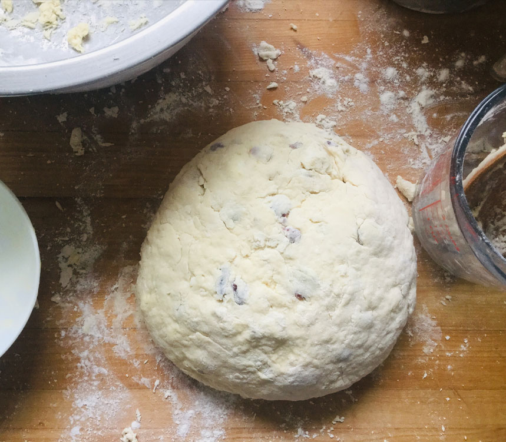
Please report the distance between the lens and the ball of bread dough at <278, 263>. 18.7in
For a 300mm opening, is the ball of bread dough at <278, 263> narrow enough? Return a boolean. true
